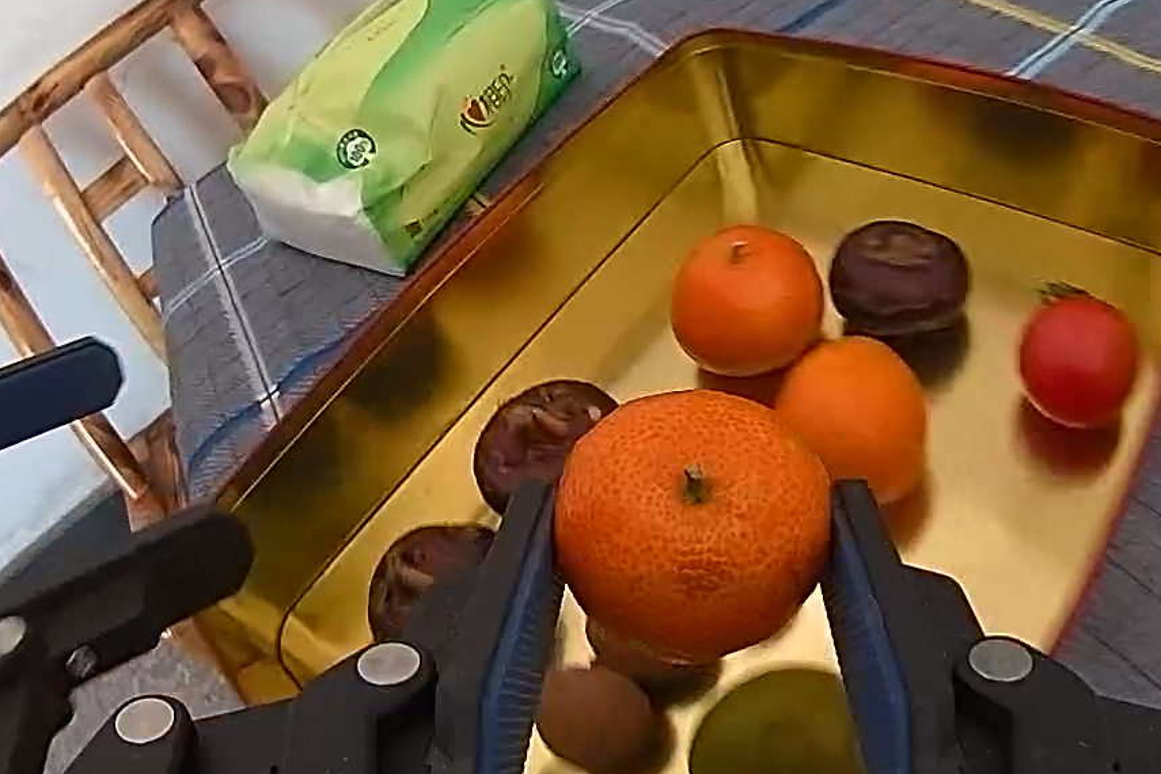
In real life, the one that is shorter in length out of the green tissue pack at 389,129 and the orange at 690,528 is the orange.
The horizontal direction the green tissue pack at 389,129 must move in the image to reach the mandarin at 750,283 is right.
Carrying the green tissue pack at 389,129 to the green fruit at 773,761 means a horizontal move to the right in the frame.
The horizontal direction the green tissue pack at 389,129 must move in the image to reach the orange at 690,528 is right.
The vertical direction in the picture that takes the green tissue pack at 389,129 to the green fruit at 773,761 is down.
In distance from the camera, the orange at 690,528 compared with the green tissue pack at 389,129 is closer.
